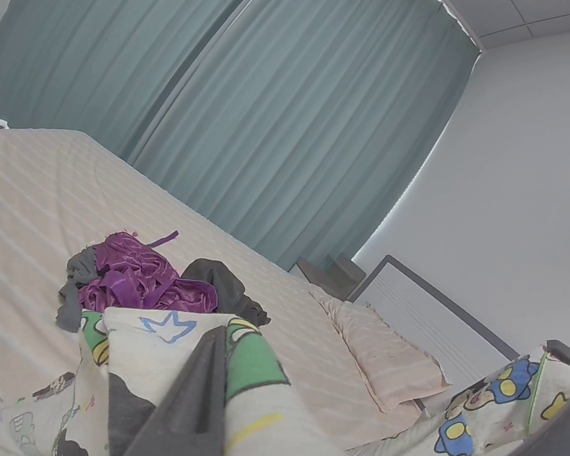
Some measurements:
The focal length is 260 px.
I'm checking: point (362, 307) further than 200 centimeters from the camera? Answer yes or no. no
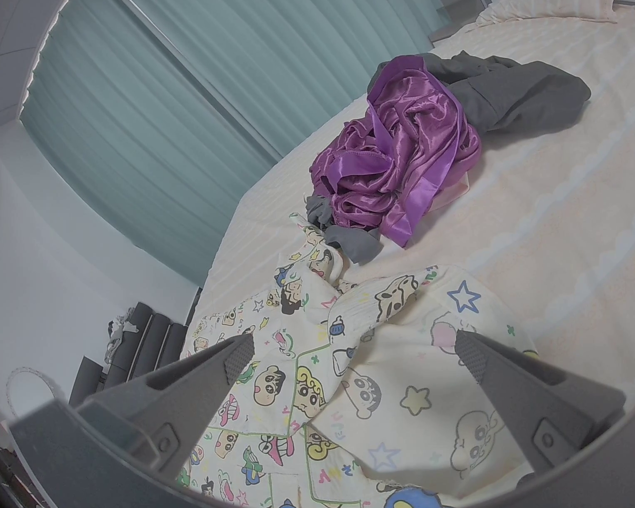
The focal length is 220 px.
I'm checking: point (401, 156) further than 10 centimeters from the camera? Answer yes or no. yes
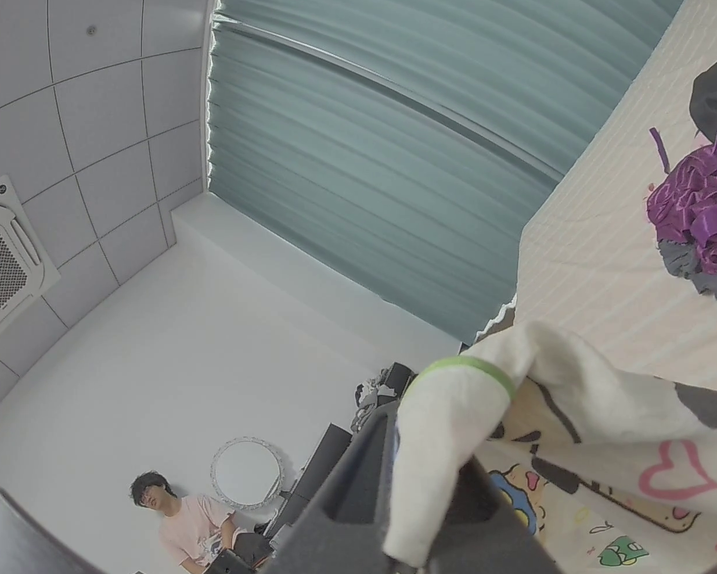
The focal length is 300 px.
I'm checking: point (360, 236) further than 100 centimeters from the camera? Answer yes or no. yes
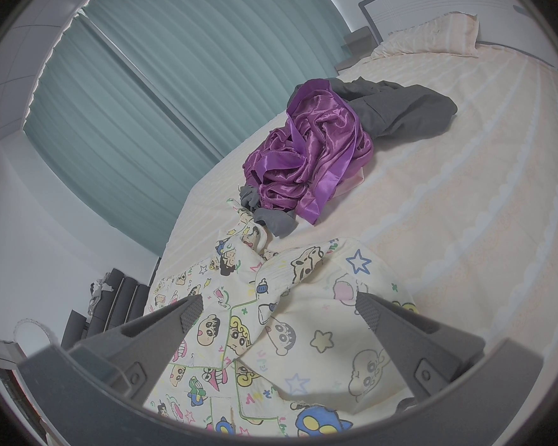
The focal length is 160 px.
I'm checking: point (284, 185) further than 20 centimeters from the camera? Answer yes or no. yes
